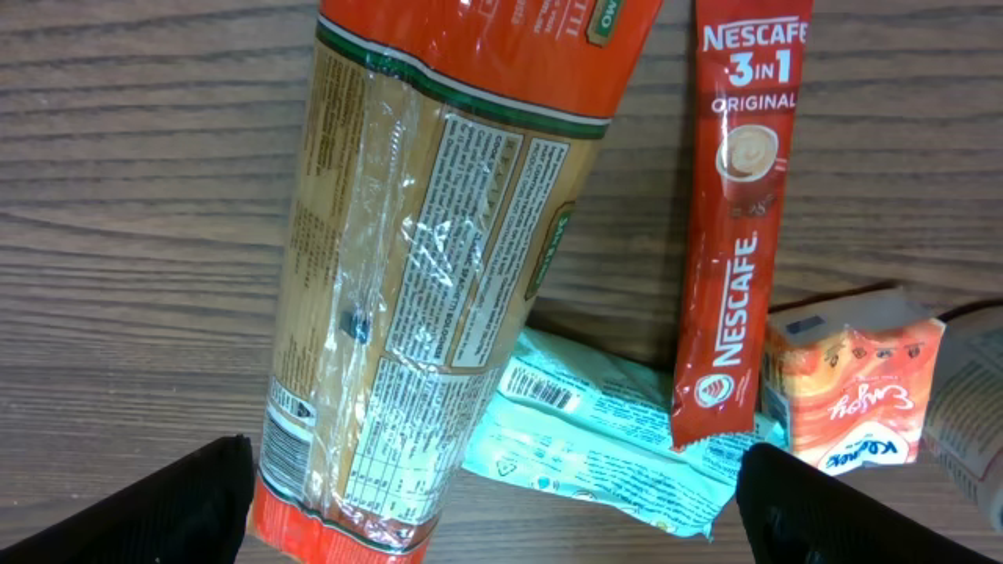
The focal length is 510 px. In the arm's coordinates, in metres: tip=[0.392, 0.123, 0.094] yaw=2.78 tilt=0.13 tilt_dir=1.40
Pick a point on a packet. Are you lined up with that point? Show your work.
Packet: at (749, 32)
Spot straight below the gripper: (492, 290)
Offset right in the picture ≈ 0.071 m
Offset up in the picture ≈ 0.065 m
Picture right, in the arm's axes = (cos(yaw), sin(yaw)) = (cos(2.78), sin(2.78)) = (-0.935, 0.354)
Picture up, in the arm's axes = (-sin(yaw), cos(yaw)) = (-0.354, -0.935)
Move = offset right × picture right + offset up × picture up = 0.071 × (-0.935, 0.354) + 0.065 × (-0.354, -0.935) = (-0.089, -0.036) m
Goal = tip + move = (0.392, 0.123) + (-0.089, -0.036) = (0.303, 0.087) m
Length of the move = √((-0.089)² + (-0.036)²) = 0.096 m
Lined up (within 0.02 m)? 0.096 ≥ 0.02, so no
